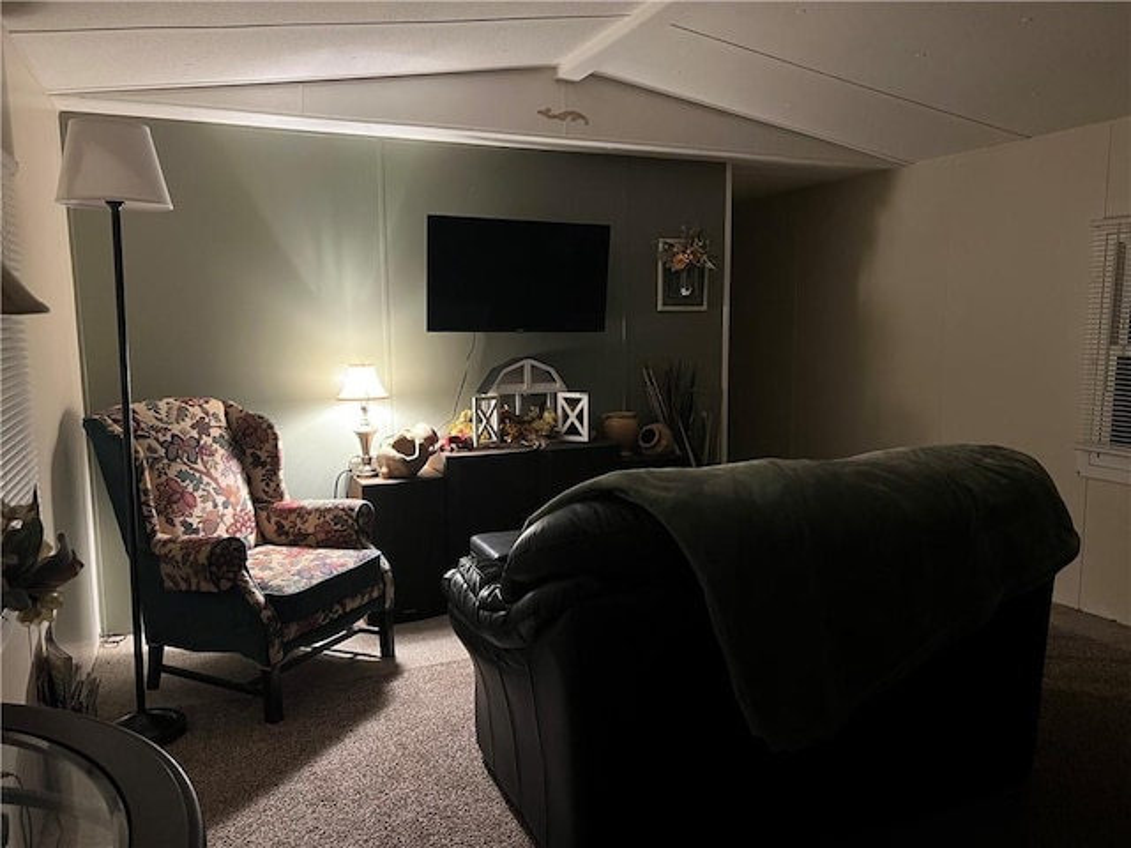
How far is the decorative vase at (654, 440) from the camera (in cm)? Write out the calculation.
Edge pixels: (637, 441), (674, 441)
Actual span ≈ 20.7 cm
Span in pixels = 674 − 637 = 37 px
Focal length ≈ 840 px
Distance = focal length × actual span / span in pixels = 840 × 20.7 / 37 = 469.9 cm
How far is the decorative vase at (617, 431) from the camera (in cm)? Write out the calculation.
Edge pixels: (623, 410), (623, 451)
Actual span ≈ 22.2 cm
Span in pixels = 451 − 410 = 41 px
Distance = focal length × actual span / span in pixels = 840 × 22.2 / 41 = 454.8 cm
